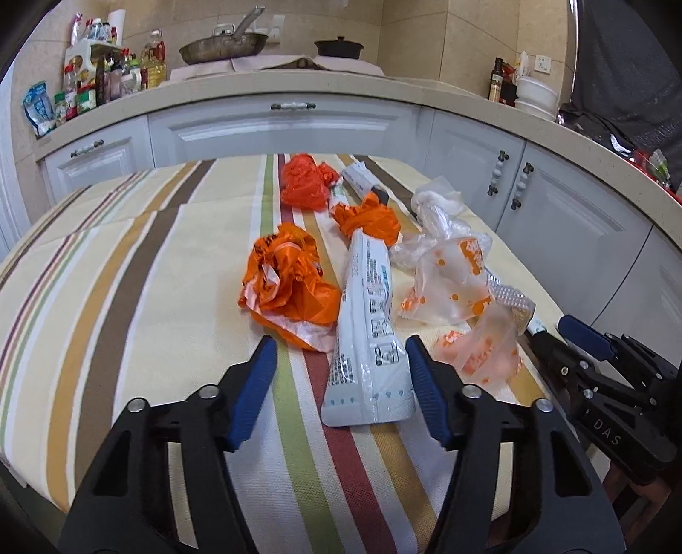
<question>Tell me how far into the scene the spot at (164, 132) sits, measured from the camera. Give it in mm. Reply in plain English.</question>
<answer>Looking through the camera, the spot at (164, 132) is about 479 millimetres away.</answer>
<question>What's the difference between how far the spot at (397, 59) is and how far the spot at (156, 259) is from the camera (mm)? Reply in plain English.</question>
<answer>The range offset of the spot at (397, 59) beyond the spot at (156, 259) is 671 millimetres.</answer>
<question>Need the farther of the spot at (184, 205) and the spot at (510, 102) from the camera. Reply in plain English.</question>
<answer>Ranking the spot at (184, 205) and the spot at (510, 102) by depth, the farther comes out as the spot at (510, 102).</answer>
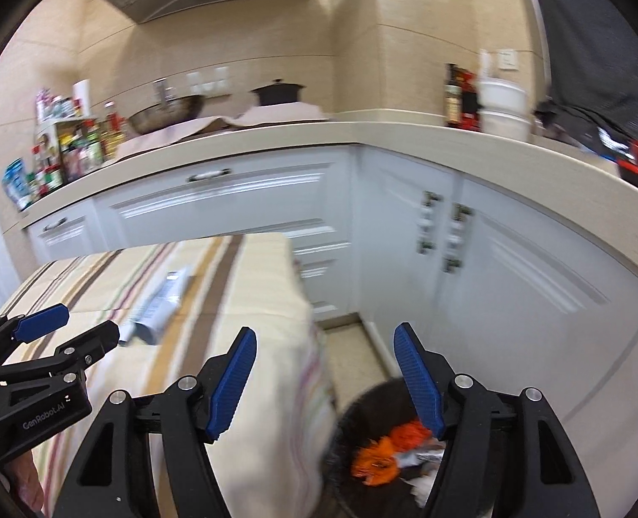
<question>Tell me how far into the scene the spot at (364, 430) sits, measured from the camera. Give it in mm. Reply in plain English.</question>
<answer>Looking through the camera, the spot at (364, 430) is about 333 millimetres away.</answer>
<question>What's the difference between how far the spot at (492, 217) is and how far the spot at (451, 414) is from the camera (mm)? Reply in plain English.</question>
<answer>The range offset of the spot at (492, 217) beyond the spot at (451, 414) is 234 millimetres.</answer>
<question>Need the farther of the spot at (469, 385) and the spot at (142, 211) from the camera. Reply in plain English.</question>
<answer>Ranking the spot at (469, 385) and the spot at (142, 211) by depth, the farther comes out as the spot at (142, 211).</answer>
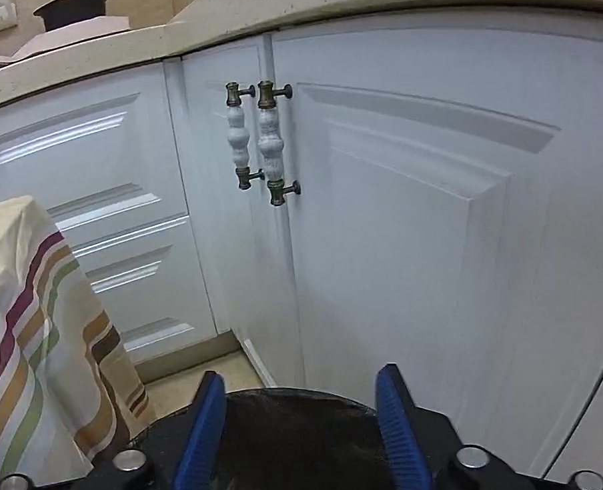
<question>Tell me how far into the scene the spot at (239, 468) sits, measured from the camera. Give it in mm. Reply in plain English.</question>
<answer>Looking through the camera, the spot at (239, 468) is about 325 millimetres away.</answer>
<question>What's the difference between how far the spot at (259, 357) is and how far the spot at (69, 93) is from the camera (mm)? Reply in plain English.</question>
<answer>The range offset of the spot at (259, 357) beyond the spot at (69, 93) is 172 millimetres.</answer>
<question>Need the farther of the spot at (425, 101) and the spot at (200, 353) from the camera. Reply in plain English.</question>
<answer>Ranking the spot at (425, 101) and the spot at (200, 353) by depth, the farther comes out as the spot at (200, 353).</answer>
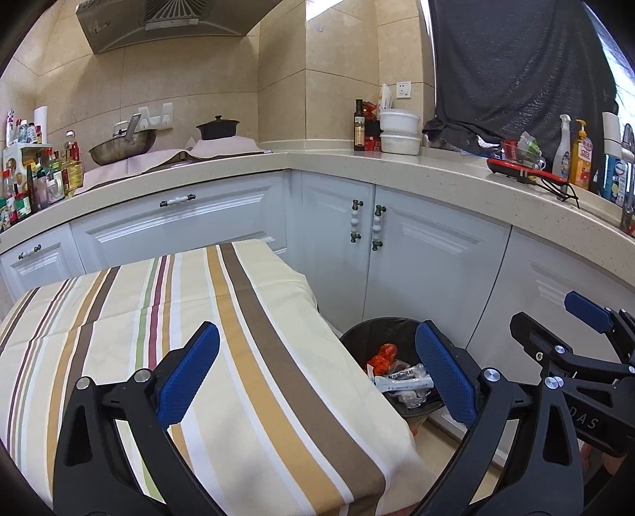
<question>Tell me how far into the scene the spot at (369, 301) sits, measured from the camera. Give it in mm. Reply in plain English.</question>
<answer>Looking through the camera, the spot at (369, 301) is about 705 millimetres away.</answer>
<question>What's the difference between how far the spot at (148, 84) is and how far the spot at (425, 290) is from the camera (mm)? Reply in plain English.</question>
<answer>The range offset of the spot at (148, 84) beyond the spot at (425, 290) is 224 millimetres.</answer>
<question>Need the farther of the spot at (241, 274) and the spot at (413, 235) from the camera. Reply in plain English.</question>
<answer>Ranking the spot at (241, 274) and the spot at (413, 235) by depth, the farther comes out as the spot at (413, 235).</answer>
